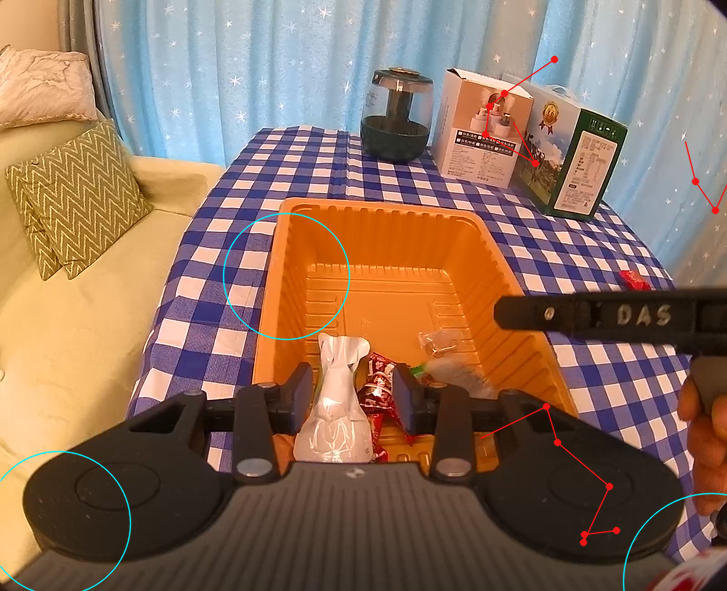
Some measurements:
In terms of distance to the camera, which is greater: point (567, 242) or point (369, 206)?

point (567, 242)

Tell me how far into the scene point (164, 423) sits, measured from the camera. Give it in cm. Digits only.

7.6

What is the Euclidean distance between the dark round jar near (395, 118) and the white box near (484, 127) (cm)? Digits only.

15.5

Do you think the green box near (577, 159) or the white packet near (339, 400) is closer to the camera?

white packet

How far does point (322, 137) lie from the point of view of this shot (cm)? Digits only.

64.2

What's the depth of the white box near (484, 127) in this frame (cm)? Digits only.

49.6

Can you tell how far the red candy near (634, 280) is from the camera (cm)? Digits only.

37.9

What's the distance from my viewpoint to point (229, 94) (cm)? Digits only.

83.1

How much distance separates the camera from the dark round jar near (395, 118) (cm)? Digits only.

54.1

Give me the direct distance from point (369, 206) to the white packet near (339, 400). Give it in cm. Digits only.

19.7

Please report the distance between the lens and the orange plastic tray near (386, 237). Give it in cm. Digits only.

35.0

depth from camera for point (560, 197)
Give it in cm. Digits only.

49.1

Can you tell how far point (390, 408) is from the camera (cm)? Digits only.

23.5

